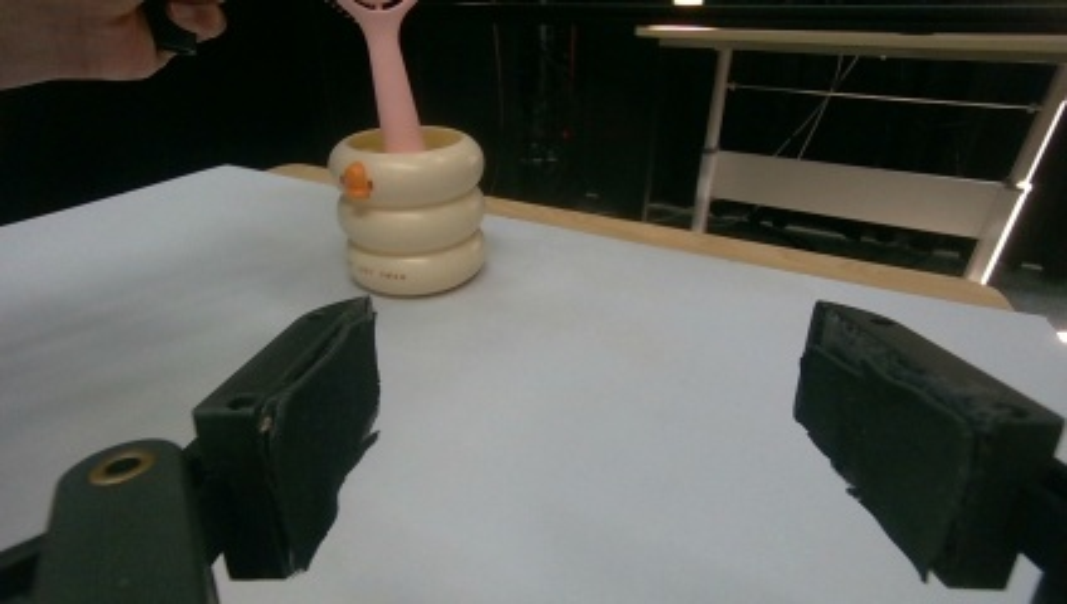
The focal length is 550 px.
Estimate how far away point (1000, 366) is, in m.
0.31
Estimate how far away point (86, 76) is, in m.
0.25
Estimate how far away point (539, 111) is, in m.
2.04
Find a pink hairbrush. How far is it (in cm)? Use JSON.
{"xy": [393, 117], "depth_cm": 34.8}
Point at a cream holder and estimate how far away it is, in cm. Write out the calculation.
Pixel: (413, 202)
Endpoints: (338, 215), (484, 208)
Size in pixels = √((484 - 338)² + (215 - 208)²) = 146 px
Physical size ≈ 9.7 cm
Depth = focal length × physical size / size in pixels = 550 × 9.7 / 146 = 36.5 cm
